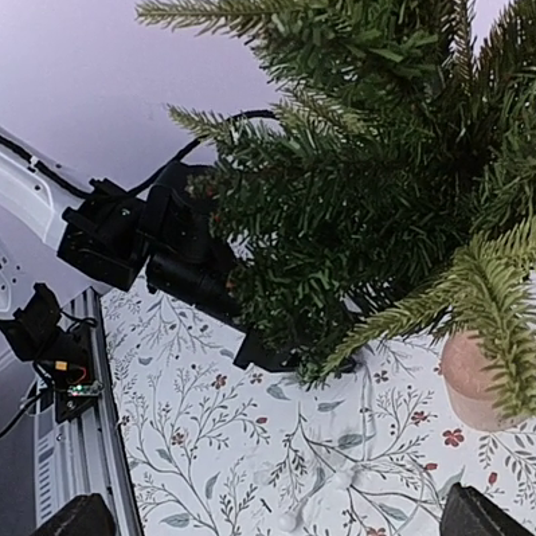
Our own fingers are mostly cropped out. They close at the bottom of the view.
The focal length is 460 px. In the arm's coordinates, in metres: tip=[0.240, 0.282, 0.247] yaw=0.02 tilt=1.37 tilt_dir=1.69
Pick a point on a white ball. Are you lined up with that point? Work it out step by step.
White ball: at (288, 520)
Spot straight below the gripper: below the image
Offset right in the image ≈ -0.093 m
Offset up in the image ≈ 0.104 m
Image right, in the arm's axes = (cos(yaw), sin(yaw)) = (cos(0.02), sin(0.02)) = (1.000, 0.020)
Image up, in the arm's axes = (-sin(yaw), cos(yaw)) = (-0.020, 1.000)
Move = offset right × image right + offset up × image up = -0.093 × (1.000, 0.020) + 0.104 × (-0.020, 1.000) = (-0.095, 0.102) m
Goal = tip + move = (0.240, 0.282) + (-0.095, 0.102) = (0.145, 0.384) m
Length of the move = √((-0.095)² + 0.102²) = 0.139 m
Lined up (within 0.02 m)? 0.139 ≥ 0.02, so no
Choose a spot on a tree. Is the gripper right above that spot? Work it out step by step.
Tree: at (429, 168)
Spot straight below the gripper: below the image
Offset right in the image ≈ 0.073 m
Offset up in the image ≈ 0.136 m
Image right, in the arm's axes = (cos(yaw), sin(yaw)) = (cos(0.02), sin(0.02)) = (1.000, 0.020)
Image up, in the arm's axes = (-sin(yaw), cos(yaw)) = (-0.020, 1.000)
Move = offset right × image right + offset up × image up = 0.073 × (1.000, 0.020) + 0.136 × (-0.020, 1.000) = (0.070, 0.137) m
Goal = tip + move = (0.240, 0.282) + (0.070, 0.137) = (0.310, 0.419) m
Length of the move = √(0.070² + 0.137²) = 0.154 m
Lined up (within 0.02 m)? 0.154 ≥ 0.02, so no
